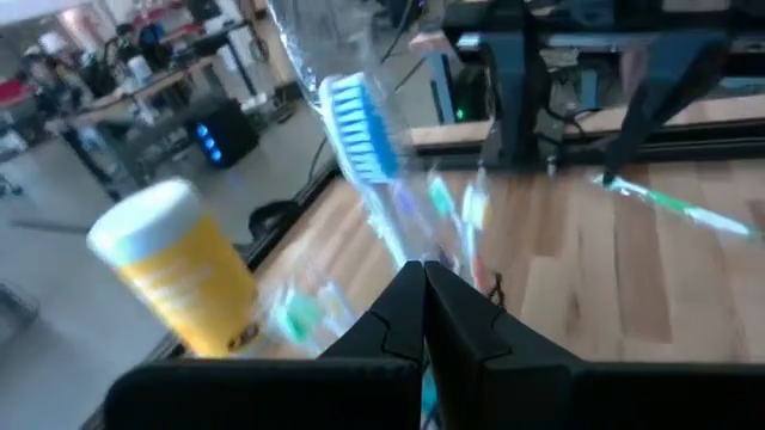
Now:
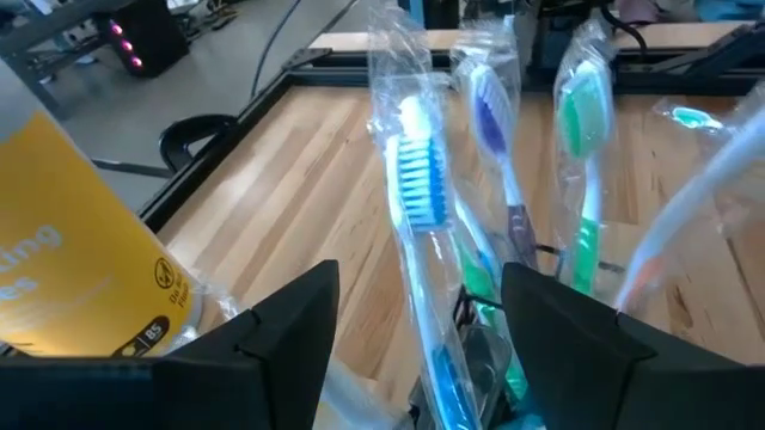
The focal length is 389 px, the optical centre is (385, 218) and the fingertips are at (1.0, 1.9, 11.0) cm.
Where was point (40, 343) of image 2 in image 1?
[194, 331]
